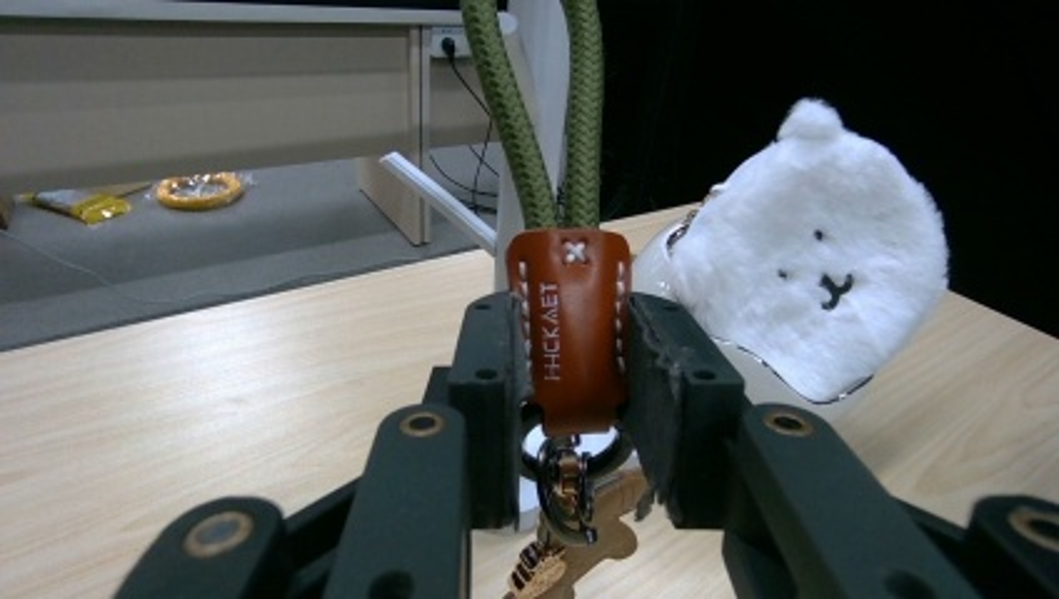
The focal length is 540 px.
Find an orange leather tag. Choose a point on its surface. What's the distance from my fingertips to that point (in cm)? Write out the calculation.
Where the fingertips would meet: pixel (575, 335), depth ≈ 11.4 cm
Orange leather tag: pixel (568, 263), depth ≈ 9.9 cm
Forward = object depth - fingertip depth = 9.9 - 11.4 = -1.5 cm
Right of the fingertips ≈ -0.3 cm
Down from the fingertips ≈ -1.4 cm
Total distance = √(forward² + right² + down²) = √((-1.5)² + (-0.3)² + (-1.4)²) = 2.1 cm
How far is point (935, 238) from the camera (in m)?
0.266
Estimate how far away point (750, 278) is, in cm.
25.3
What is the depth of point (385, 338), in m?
0.365
